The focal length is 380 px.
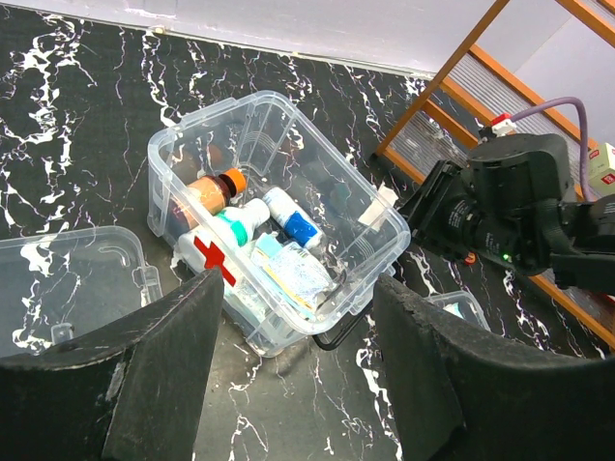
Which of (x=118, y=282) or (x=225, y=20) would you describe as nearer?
(x=118, y=282)

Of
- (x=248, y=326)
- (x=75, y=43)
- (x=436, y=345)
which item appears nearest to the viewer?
(x=436, y=345)

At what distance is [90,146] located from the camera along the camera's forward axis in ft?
1.371

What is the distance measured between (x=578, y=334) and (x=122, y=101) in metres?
0.729

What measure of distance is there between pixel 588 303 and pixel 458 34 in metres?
0.538

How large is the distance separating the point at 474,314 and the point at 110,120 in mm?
522

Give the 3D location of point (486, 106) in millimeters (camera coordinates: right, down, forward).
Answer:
(228, -157, 483)

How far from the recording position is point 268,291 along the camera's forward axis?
0.942 feet

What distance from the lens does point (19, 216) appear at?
0.355 metres

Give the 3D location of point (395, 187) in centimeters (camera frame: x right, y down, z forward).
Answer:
(13.5, -6.5, 58.1)

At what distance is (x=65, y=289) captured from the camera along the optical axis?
34.0cm

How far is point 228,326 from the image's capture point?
0.384 metres

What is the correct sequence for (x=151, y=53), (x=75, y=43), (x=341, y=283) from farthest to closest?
(x=151, y=53) > (x=75, y=43) > (x=341, y=283)

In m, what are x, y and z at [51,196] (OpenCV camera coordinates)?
(-0.259, -0.034, 0.375)

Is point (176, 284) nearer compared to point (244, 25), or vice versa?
point (176, 284)

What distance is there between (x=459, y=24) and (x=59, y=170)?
71.7 cm

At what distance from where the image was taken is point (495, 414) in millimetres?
56

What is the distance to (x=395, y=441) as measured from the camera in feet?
1.290

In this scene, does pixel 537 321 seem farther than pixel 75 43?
Yes

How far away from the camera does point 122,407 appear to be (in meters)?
0.069

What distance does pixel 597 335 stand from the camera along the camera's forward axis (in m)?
0.596

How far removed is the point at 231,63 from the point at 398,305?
1.826 ft

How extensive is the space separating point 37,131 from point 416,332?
46.4cm
